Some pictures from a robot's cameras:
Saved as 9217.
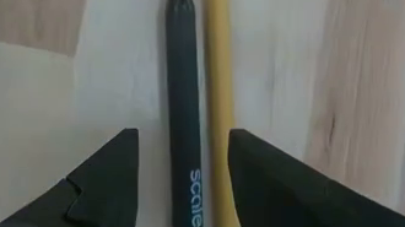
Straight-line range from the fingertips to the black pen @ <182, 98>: 1.9 cm.
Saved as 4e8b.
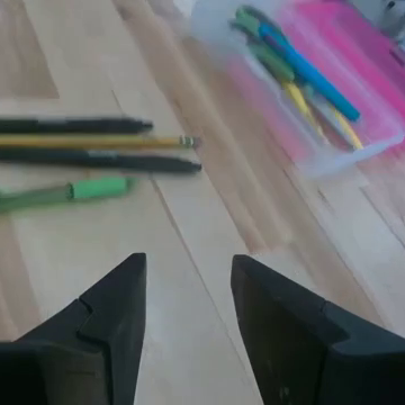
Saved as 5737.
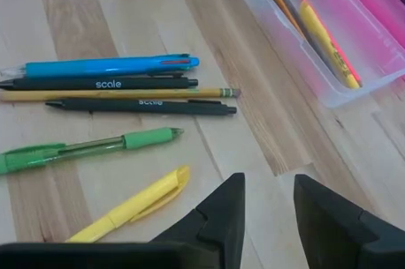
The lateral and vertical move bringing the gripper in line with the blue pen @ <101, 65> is 12.4 cm left and 2.8 cm up.
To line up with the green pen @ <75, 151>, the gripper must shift left.
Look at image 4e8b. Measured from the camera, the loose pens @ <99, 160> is 23.4 cm away.
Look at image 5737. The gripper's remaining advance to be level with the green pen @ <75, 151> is 8.3 cm.
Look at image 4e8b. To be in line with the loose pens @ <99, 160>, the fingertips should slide 4.7 cm left.
